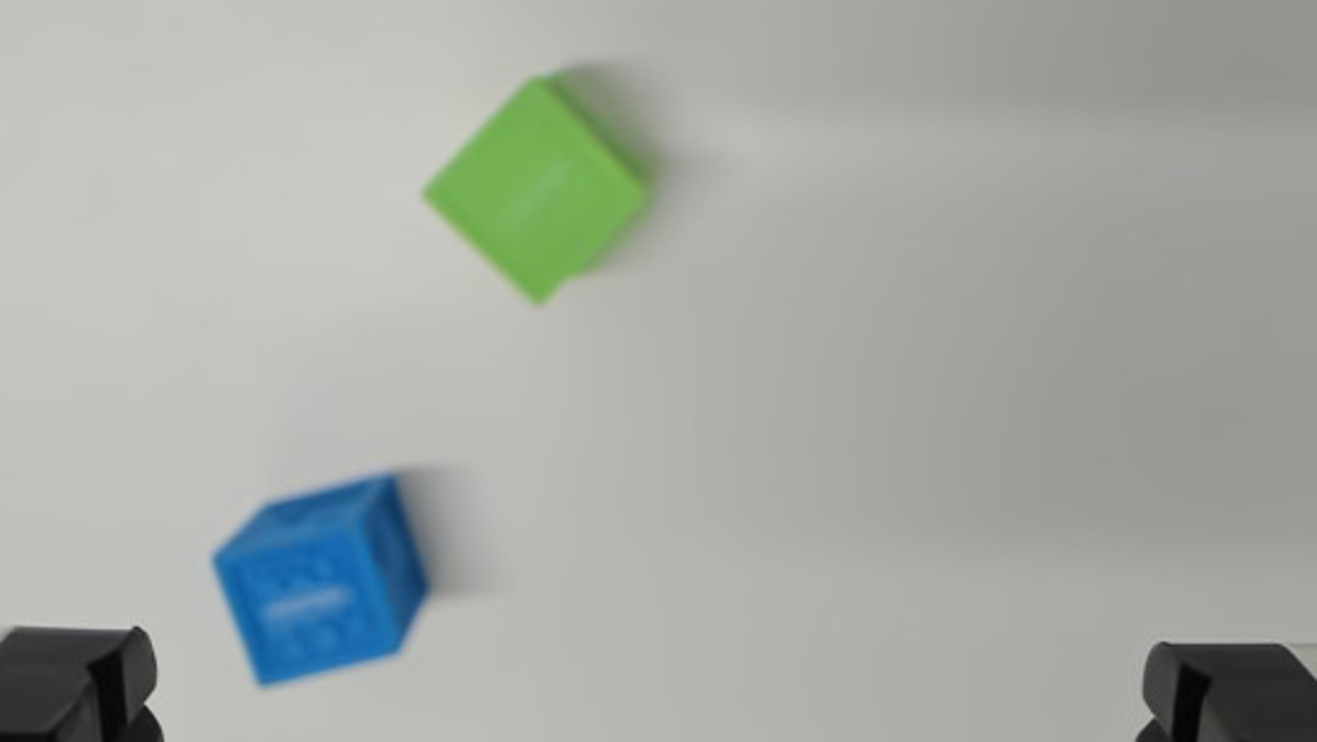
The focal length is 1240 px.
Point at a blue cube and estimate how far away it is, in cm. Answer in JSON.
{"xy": [324, 579], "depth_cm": 44.0}
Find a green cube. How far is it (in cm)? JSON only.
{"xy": [537, 184], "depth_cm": 40.9}
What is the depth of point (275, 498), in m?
0.487
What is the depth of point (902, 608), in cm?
49.1
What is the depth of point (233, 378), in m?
0.478
